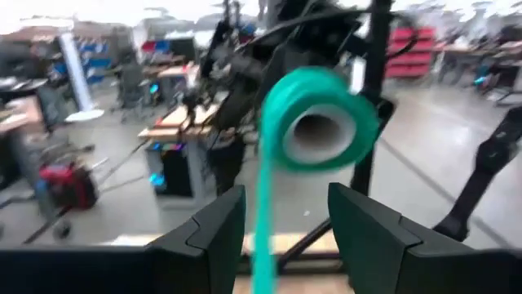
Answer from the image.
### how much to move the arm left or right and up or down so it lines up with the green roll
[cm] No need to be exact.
right by 1 cm / up by 4 cm

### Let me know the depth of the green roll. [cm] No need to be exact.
about 10 cm

